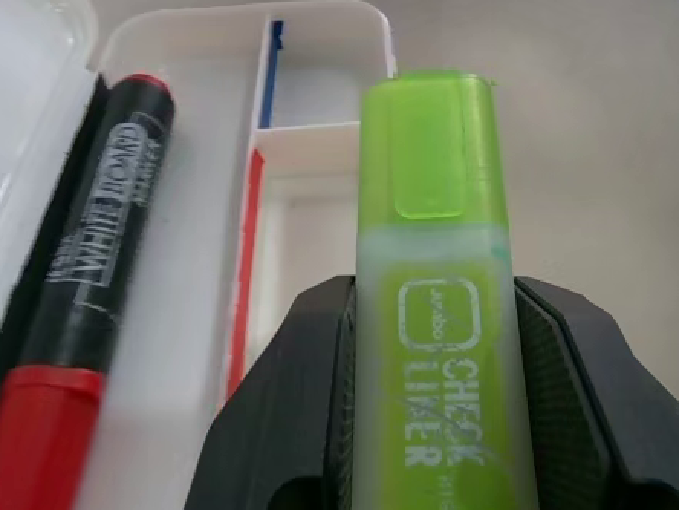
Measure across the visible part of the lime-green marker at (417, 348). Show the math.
Real size ≈ 2.3 cm
Edges: (357, 348), (519, 348)
Size in the image = 519 - 357 = 162 px
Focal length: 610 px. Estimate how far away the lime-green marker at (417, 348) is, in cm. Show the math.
Distance from the camera = focal length · real size / size in the image = 610 · 2.3 / 162 = 8.7 cm
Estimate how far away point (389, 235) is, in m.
0.09
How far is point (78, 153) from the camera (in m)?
0.15
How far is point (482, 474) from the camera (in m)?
0.07
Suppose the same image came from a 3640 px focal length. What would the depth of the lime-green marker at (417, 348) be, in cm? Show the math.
Distance from the camera = focal length · real size / size in the image = 3640 · 2.3 / 162 = 51.7 cm
